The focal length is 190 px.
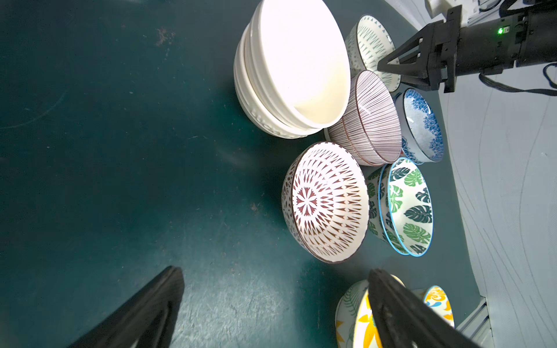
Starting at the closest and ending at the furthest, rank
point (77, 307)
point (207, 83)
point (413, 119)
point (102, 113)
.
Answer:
point (77, 307)
point (102, 113)
point (207, 83)
point (413, 119)

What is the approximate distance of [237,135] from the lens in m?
0.210

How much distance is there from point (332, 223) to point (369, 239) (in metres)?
0.116

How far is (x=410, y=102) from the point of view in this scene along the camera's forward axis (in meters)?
0.312

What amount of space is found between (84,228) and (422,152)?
0.379m

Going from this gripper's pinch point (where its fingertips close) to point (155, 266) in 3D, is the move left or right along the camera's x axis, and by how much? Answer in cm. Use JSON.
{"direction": "left", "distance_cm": 9.6}

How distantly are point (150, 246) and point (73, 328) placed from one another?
5.9 cm

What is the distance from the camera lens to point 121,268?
145 mm

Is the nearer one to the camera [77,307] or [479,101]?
[77,307]

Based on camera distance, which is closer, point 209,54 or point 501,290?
point 209,54

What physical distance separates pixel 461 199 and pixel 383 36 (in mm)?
514

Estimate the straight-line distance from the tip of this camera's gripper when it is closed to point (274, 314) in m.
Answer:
0.140

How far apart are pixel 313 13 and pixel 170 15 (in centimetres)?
13.8

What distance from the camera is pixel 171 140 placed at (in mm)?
175

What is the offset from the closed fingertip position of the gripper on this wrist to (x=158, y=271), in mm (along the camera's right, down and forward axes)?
(-95, 26, 61)

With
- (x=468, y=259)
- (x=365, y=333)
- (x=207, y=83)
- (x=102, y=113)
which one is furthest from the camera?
(x=468, y=259)

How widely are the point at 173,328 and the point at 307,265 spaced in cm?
17.3

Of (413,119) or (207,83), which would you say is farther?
(413,119)

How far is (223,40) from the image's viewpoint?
0.217 metres

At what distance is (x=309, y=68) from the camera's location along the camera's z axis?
0.187m

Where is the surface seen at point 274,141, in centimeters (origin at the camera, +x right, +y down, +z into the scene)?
(-0.2, -3.2, 23.4)

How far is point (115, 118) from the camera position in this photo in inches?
6.15

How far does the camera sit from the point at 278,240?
218 mm

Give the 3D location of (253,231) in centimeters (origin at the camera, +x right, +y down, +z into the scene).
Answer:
(-2.3, 6.1, 20.4)

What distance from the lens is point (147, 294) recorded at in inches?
3.02

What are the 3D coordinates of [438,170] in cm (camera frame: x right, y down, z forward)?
(40.2, 0.2, 48.1)

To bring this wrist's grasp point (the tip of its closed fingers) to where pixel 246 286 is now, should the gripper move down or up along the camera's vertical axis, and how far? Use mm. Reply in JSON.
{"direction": "down", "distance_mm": 57}
